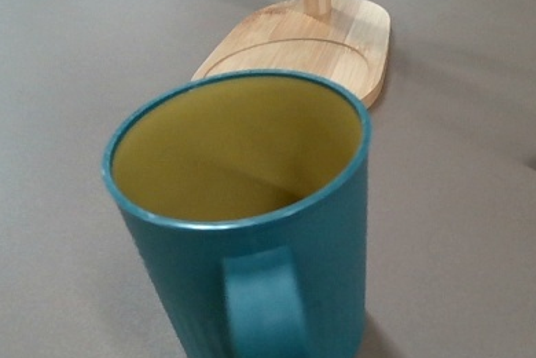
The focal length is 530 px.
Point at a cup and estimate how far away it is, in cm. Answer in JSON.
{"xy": [237, 175], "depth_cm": 21.3}
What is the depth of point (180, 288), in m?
0.153
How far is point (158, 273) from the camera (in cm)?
15.6
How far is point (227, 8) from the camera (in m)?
0.526
